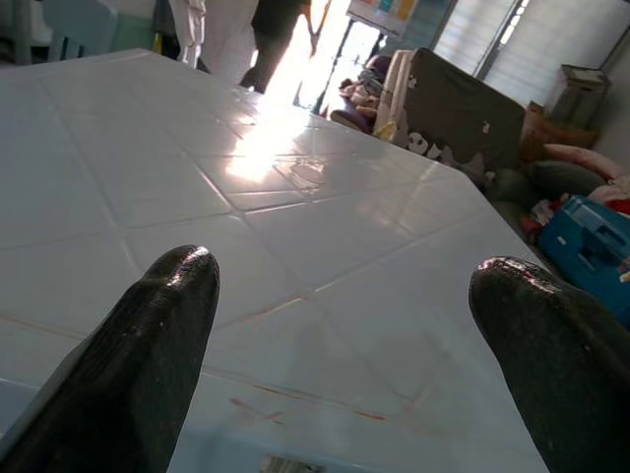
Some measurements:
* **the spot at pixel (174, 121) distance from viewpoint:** 52.3 cm
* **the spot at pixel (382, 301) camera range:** 34.0 cm
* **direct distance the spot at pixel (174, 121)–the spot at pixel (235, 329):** 36.9 cm
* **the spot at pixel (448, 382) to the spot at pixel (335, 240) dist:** 17.3 cm
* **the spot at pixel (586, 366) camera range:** 6.8 cm
